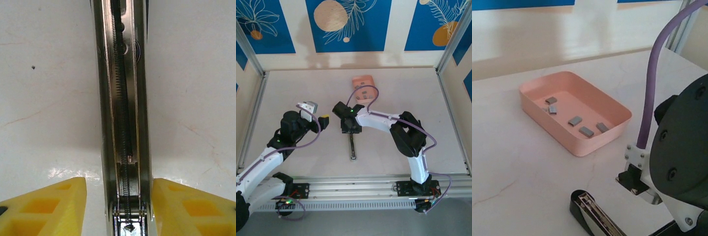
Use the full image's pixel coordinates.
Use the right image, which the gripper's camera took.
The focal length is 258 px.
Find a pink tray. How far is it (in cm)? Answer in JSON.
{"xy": [547, 125], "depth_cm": 42.8}
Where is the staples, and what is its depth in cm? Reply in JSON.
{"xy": [575, 121], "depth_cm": 46.6}
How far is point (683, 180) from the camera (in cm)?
10.4
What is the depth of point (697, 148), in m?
0.103
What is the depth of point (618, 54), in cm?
73.2
